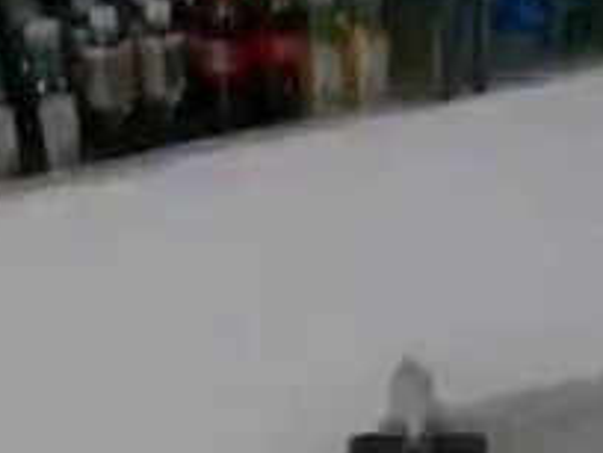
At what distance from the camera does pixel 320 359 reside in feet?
1.061

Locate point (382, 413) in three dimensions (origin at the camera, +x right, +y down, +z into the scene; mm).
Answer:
(25, 57, 300)

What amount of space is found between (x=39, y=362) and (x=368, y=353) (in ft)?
0.353

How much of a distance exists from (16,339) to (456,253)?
0.163m

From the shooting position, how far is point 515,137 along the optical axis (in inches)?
17.81

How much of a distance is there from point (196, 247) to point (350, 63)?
0.980m

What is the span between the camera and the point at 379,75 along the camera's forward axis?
4.446ft

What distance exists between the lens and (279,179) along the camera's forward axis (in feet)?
1.389

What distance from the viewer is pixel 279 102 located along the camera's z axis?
131.7cm

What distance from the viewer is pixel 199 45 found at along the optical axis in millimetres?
1223

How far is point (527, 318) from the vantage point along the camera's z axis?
0.339 meters

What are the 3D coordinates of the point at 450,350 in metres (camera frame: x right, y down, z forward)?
(0.050, 0.041, 0.326)

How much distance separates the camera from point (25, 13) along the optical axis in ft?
3.900

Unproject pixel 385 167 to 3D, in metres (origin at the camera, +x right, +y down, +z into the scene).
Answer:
(0.038, -0.026, 0.430)

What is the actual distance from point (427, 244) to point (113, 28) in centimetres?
87.4

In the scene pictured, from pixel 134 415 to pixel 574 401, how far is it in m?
0.137

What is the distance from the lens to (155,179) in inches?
16.73

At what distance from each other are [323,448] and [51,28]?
0.961 metres
